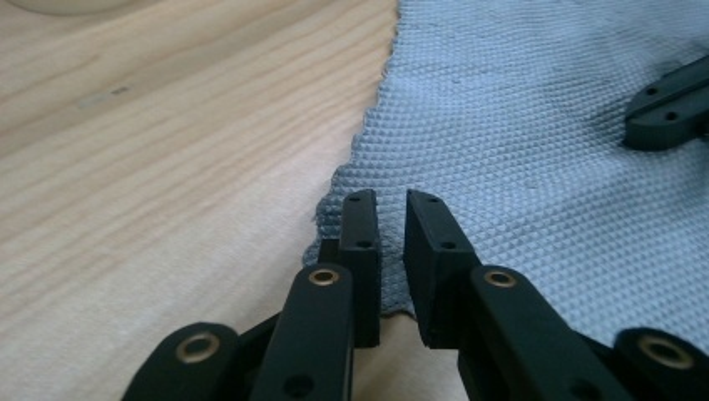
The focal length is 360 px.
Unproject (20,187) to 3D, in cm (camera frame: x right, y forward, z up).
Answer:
(-10.1, 10.9, 0.4)

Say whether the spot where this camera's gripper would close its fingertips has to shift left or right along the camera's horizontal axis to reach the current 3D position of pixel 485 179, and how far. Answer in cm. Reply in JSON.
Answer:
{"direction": "right", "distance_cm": 3.2}

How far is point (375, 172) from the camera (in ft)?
0.357

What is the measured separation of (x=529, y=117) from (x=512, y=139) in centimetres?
1.7

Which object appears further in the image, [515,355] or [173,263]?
[173,263]

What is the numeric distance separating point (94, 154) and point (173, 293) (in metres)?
0.056

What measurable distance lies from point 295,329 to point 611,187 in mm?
115

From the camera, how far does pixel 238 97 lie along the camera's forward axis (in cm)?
13.6

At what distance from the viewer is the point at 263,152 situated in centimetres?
12.5

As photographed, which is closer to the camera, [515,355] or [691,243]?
[515,355]

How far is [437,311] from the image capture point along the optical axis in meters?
0.073

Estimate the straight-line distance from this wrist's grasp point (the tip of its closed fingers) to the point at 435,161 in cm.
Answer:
2.5

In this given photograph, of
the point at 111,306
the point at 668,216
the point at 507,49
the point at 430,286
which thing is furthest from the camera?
the point at 507,49

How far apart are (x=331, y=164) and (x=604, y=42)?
154 millimetres

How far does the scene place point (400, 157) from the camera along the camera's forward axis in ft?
0.374

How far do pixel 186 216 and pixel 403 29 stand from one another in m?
0.123

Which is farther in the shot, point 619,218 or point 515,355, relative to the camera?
point 619,218

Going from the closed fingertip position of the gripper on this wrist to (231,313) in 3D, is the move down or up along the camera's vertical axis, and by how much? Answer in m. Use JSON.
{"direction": "down", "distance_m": 0.025}

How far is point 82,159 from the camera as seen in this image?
0.116 metres

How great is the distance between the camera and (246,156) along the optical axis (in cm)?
12.4

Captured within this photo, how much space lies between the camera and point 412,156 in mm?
115

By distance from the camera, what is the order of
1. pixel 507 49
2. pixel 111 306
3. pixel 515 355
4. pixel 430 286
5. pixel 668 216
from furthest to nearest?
pixel 507 49 > pixel 668 216 > pixel 111 306 > pixel 430 286 > pixel 515 355

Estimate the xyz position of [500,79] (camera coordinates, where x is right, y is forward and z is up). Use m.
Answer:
(0.062, 0.151, 0.051)

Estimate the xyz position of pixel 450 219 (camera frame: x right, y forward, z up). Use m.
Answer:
(0.022, 0.082, -0.005)

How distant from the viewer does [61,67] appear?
13.3cm

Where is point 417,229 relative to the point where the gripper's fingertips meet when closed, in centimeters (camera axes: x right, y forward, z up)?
(0.4, -3.0, 0.0)

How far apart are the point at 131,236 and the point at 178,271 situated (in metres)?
0.019
